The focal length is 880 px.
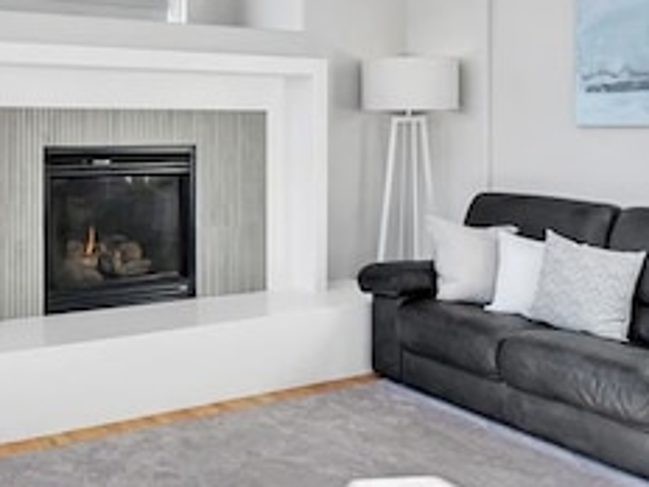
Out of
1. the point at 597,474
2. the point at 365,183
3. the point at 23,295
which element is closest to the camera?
the point at 597,474

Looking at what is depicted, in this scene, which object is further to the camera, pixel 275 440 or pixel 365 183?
pixel 365 183

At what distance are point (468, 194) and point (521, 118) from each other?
1.73 feet

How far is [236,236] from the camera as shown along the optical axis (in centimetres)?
485

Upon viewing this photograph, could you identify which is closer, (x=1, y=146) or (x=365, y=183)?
(x=1, y=146)

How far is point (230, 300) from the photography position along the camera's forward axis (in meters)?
4.51

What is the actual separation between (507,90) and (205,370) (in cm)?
220

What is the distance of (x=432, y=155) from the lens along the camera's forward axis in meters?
5.26

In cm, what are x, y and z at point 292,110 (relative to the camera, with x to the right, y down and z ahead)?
(-18, -73, 482)

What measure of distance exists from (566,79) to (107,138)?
2.29 m

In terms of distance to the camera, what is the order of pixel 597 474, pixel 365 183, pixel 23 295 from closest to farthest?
pixel 597 474, pixel 23 295, pixel 365 183

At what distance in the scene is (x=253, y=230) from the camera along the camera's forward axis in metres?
4.90

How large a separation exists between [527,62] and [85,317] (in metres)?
2.60

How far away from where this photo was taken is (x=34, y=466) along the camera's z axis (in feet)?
10.5

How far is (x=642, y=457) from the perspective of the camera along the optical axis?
338 cm

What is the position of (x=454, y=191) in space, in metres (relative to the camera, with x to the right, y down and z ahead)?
(0.69, -0.31, 5.17)

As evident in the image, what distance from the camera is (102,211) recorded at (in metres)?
4.40

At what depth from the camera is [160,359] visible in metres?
3.84

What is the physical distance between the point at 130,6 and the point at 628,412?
3.09m

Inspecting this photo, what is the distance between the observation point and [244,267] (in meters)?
4.90

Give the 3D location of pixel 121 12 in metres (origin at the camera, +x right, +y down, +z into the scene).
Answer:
(-1.12, -1.28, 4.67)

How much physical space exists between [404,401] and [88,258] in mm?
1637
